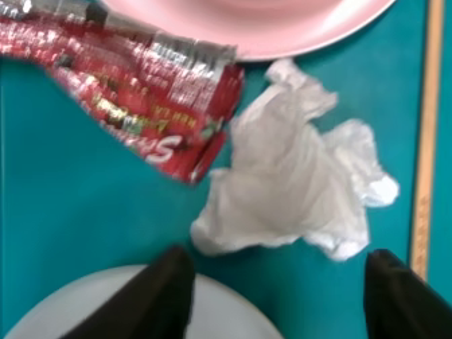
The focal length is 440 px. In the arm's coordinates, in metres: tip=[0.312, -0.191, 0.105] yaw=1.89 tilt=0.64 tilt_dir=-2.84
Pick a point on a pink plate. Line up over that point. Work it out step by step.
Pink plate: pixel (289, 26)
Going straight down, the gripper lands at: (275, 241)
Error right in the picture ≈ 0.005 m
Error up in the picture ≈ 0.091 m
Picture right, in the arm's axes = (cos(yaw), sin(yaw)) = (cos(1.89), sin(1.89)) = (-0.314, 0.949)
Picture up, in the arm's axes = (-sin(yaw), cos(yaw)) = (-0.949, -0.314)
Move = error right * picture right + error up * picture up = 0.005 * (-0.314, 0.949) + 0.091 * (-0.949, -0.314) = (-0.088, -0.024) m
Goal = tip + move = (0.312, -0.191) + (-0.088, -0.024) = (0.224, -0.215) m
Length of the move = sqrt((-0.088)^2 + (-0.024)^2) = 0.091 m
Lined up already (within 0.02 m)? 0.091 >= 0.02, so no
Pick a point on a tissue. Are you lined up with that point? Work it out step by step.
Tissue: pixel (299, 186)
Going straight down, the gripper lands at: (275, 241)
Error right in the picture ≈ 0.008 m
Error up in the picture ≈ 0.019 m
Picture right, in the arm's axes = (cos(yaw), sin(yaw)) = (cos(1.89), sin(1.89)) = (-0.314, 0.949)
Picture up, in the arm's axes = (-sin(yaw), cos(yaw)) = (-0.949, -0.314)
Move = error right * picture right + error up * picture up = 0.008 * (-0.314, 0.949) + 0.019 * (-0.949, -0.314) = (-0.021, 0.002) m
Goal = tip + move = (0.312, -0.191) + (-0.021, 0.002) = (0.291, -0.189) m
Length of the move = sqrt((-0.021)^2 + 0.002^2) = 0.021 m
Lined up (within 0.02 m)? 0.021 >= 0.02, so no
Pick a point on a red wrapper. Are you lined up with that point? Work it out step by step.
Red wrapper: pixel (155, 84)
Going straight down, the gripper lands at: (275, 241)
Error right in the picture ≈ -0.053 m
Error up in the picture ≈ 0.063 m
Picture right, in the arm's axes = (cos(yaw), sin(yaw)) = (cos(1.89), sin(1.89)) = (-0.314, 0.949)
Picture up, in the arm's axes = (-sin(yaw), cos(yaw)) = (-0.949, -0.314)
Move = error right * picture right + error up * picture up = -0.053 * (-0.314, 0.949) + 0.063 * (-0.949, -0.314) = (-0.043, -0.070) m
Goal = tip + move = (0.312, -0.191) + (-0.043, -0.070) = (0.269, -0.261) m
Length of the move = sqrt((-0.043)^2 + (-0.070)^2) = 0.082 m
Lined up (within 0.02 m)? 0.082 >= 0.02, so no
